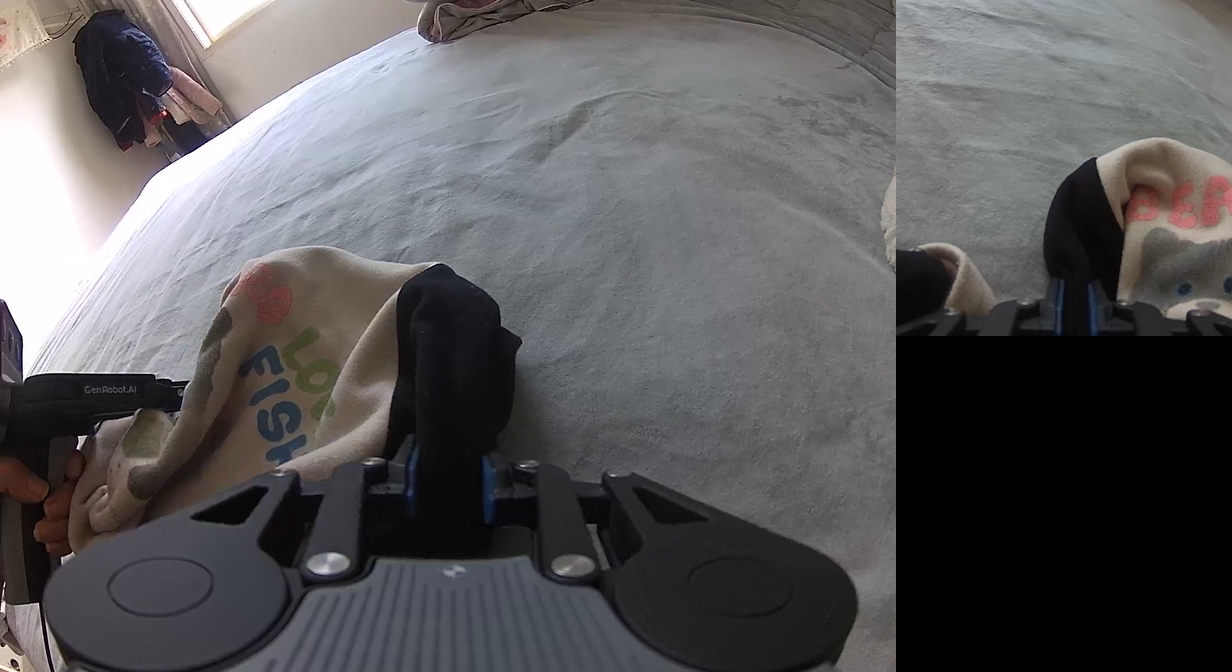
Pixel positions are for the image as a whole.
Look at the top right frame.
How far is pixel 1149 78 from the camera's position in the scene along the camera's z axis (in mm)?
322

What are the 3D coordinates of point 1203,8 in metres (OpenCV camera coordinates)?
(0.279, -0.331, 0.611)

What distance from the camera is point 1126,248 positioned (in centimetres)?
15.0

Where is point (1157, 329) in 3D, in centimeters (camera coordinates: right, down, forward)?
(2.5, 4.2, 8.2)

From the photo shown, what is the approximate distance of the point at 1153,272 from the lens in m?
0.14

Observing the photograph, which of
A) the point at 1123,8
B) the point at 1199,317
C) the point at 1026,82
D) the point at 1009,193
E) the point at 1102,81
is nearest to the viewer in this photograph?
the point at 1199,317

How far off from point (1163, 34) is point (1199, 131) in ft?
0.62

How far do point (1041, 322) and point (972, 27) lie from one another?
26.2 centimetres

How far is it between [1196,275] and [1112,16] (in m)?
0.35

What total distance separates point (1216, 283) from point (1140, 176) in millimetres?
63

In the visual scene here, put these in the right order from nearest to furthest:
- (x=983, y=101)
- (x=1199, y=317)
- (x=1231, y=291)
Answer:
(x=1199, y=317), (x=1231, y=291), (x=983, y=101)

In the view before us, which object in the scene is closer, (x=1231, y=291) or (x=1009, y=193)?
(x=1231, y=291)

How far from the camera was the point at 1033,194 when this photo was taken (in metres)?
0.19

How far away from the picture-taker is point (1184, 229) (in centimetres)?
15.0

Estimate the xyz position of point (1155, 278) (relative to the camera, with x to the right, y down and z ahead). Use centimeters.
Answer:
(4.0, 4.8, 14.3)

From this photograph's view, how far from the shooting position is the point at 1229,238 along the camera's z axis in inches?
5.49

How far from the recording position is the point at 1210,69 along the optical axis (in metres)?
0.41

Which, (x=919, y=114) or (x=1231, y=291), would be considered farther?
(x=919, y=114)

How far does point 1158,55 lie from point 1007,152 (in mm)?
245

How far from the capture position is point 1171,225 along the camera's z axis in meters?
0.15

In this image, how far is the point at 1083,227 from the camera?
0.514ft

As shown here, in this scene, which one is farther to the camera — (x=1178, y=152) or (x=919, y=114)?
(x=919, y=114)

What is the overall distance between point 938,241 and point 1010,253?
0.04m
